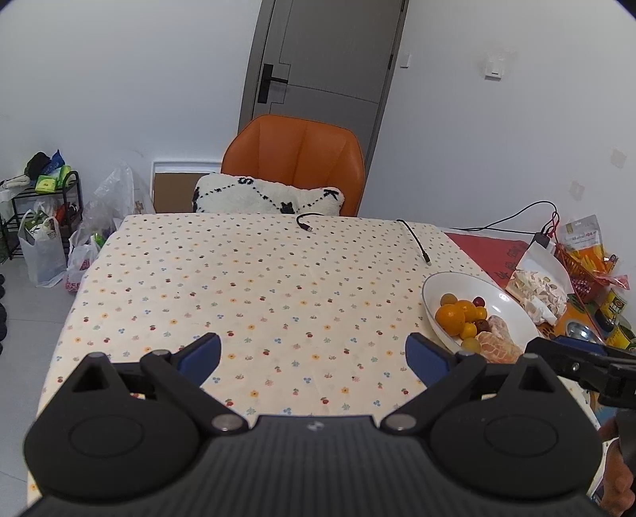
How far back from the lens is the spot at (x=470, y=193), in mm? Maybe 1131 mm.
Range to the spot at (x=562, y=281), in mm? It's about 423 mm away.
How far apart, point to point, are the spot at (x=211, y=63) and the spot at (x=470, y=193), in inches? That's roughly 58.0 in.
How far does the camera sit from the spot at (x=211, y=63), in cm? Its depth is about 126.1 cm.
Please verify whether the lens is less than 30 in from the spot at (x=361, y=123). no
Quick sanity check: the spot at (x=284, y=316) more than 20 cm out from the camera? yes
